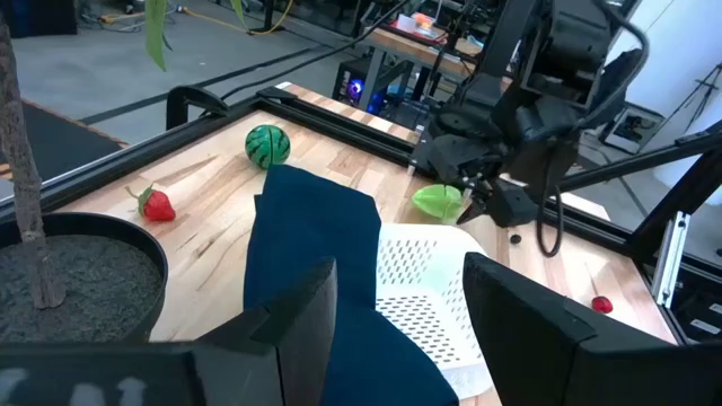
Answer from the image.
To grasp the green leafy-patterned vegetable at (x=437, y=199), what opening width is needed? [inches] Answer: Probably around 2 inches.
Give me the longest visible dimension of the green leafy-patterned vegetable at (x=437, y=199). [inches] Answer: That's around 3 inches.
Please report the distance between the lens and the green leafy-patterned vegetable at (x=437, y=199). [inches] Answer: The green leafy-patterned vegetable at (x=437, y=199) sits about 21 inches away.
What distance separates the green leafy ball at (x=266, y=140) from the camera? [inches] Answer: It's 20 inches away.
